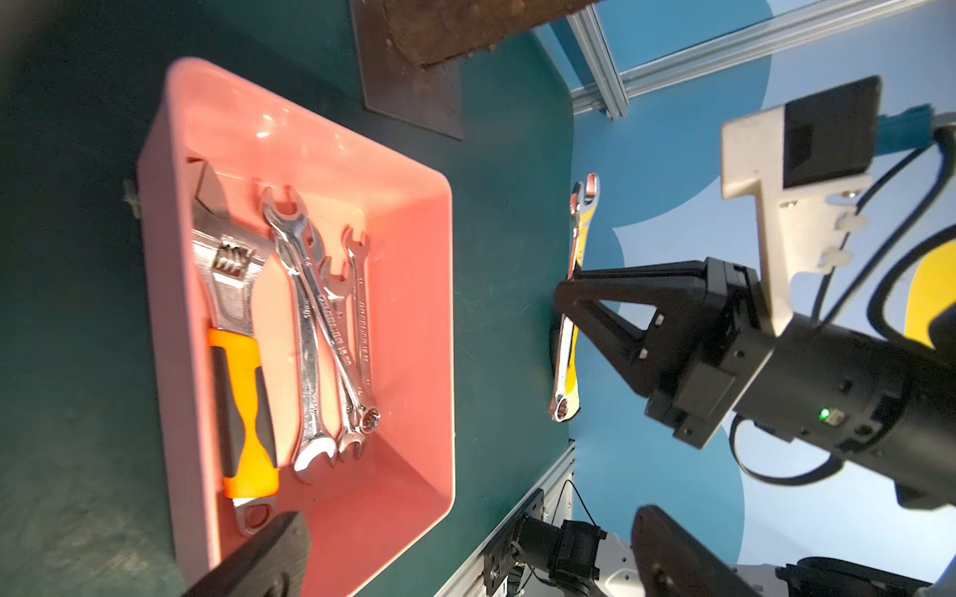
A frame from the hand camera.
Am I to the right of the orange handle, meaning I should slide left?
yep
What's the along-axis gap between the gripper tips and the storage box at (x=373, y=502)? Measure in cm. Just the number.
10.0
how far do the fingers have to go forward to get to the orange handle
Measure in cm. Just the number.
7.9
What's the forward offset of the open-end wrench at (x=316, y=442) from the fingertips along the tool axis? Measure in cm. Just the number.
11.3
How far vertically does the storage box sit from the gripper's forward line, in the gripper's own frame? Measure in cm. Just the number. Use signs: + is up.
-14.5
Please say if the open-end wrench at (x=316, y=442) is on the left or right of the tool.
left
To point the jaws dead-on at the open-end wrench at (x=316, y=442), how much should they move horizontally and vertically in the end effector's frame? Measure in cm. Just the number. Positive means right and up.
[-11.4, -10.2]
